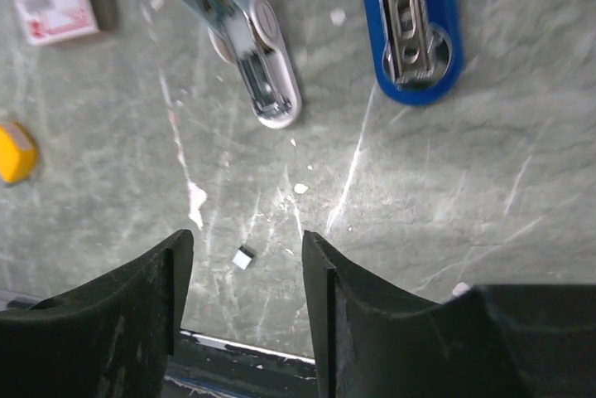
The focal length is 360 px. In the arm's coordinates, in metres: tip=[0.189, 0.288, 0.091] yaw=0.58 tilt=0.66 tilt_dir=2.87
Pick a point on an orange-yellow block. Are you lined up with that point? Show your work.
Orange-yellow block: at (7, 144)
Where the gripper would land if lowered vertically: (313, 183)
Offset right in the picture ~ -0.267 m
Offset up in the picture ~ 0.000 m
Picture right, in the arm's axes = (cos(yaw), sin(yaw)) = (cos(0.58), sin(0.58)) = (0.836, 0.548)
Picture up, in the arm's axes = (-sin(yaw), cos(yaw)) = (-0.548, 0.836)
Move = offset right * picture right + offset up * picture up = -0.267 * (0.836, 0.548) + 0.000 * (-0.548, 0.836) = (-0.223, -0.146) m
New position = tip + move = (0.189, 0.288) + (-0.223, -0.146) = (-0.034, 0.142) m
Distance to move = sqrt((-0.223)**2 + (-0.146)**2) = 0.267 m
Lined up (within 0.02 m)? 0.267 >= 0.02, so no
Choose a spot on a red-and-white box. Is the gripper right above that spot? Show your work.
Red-and-white box: at (55, 20)
Where the gripper would land if lowered vertically: (313, 183)
Offset right in the picture ~ -0.176 m
Offset up in the picture ~ 0.093 m
Picture right, in the arm's axes = (cos(yaw), sin(yaw)) = (cos(0.58), sin(0.58)) = (0.836, 0.548)
Picture up, in the arm's axes = (-sin(yaw), cos(yaw)) = (-0.548, 0.836)
Move = offset right * picture right + offset up * picture up = -0.176 * (0.836, 0.548) + 0.093 * (-0.548, 0.836) = (-0.198, -0.019) m
New position = tip + move = (0.189, 0.288) + (-0.198, -0.019) = (-0.009, 0.269) m
Distance to move = sqrt((-0.198)**2 + (-0.019)**2) = 0.199 m
Lined up (within 0.02 m)? 0.199 >= 0.02, so no
